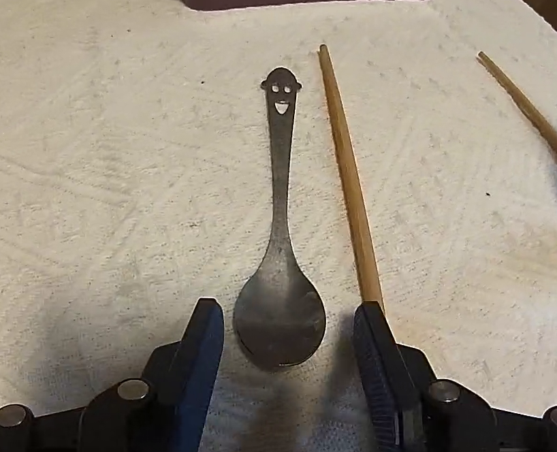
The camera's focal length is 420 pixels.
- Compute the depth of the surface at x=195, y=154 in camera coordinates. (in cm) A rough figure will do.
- Approx. 16 cm.
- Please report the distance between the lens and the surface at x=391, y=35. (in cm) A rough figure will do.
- Approx. 22 cm.
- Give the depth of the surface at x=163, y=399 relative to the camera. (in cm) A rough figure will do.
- Approx. 8 cm.
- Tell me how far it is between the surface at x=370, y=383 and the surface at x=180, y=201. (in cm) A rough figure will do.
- Approx. 9 cm.
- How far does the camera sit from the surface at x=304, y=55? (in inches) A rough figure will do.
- Approx. 8 in.
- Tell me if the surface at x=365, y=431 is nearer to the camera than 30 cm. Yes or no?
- Yes.
